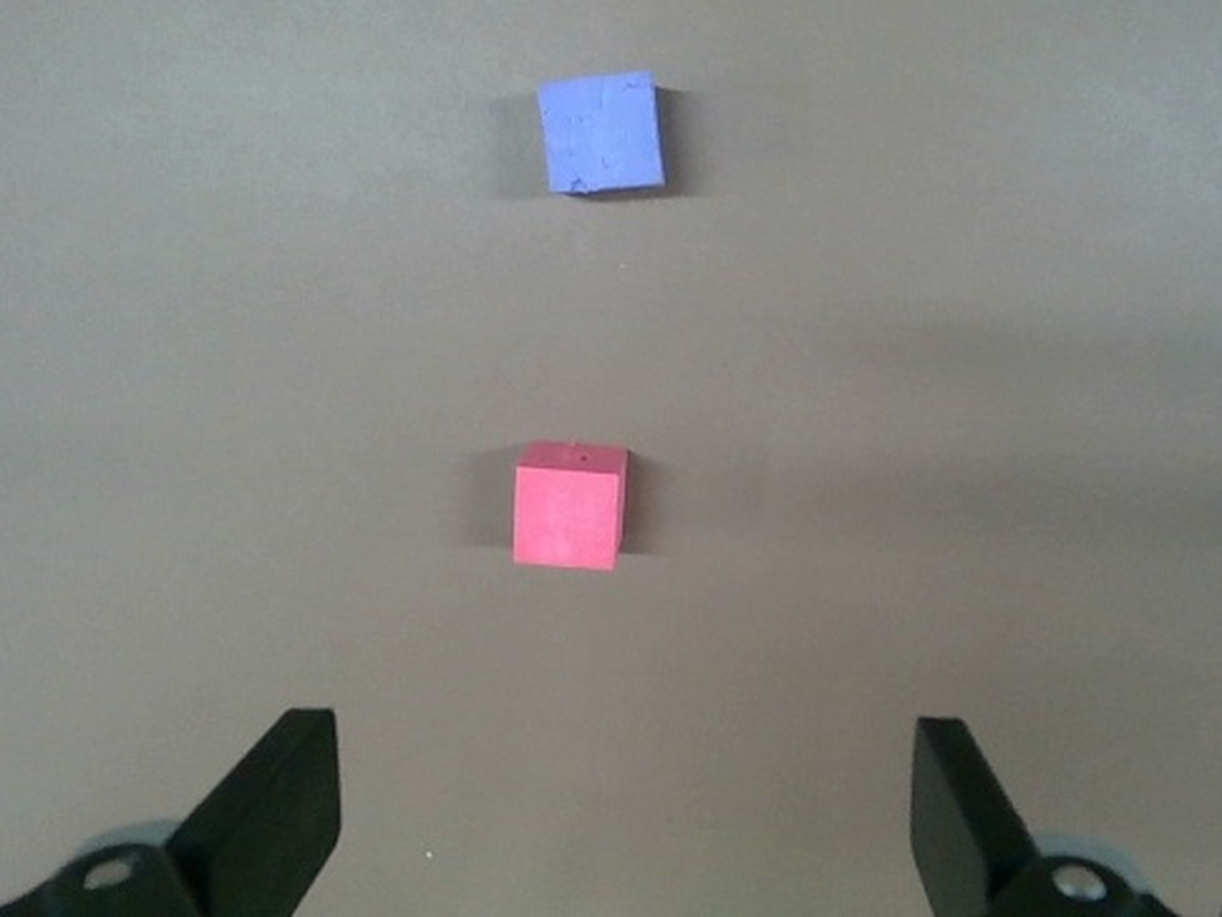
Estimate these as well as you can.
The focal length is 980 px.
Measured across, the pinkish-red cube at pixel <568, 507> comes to 6 centimeters.
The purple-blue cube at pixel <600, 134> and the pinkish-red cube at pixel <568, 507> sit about 21 centimeters from each other.
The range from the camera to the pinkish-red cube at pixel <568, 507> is 57 centimeters.
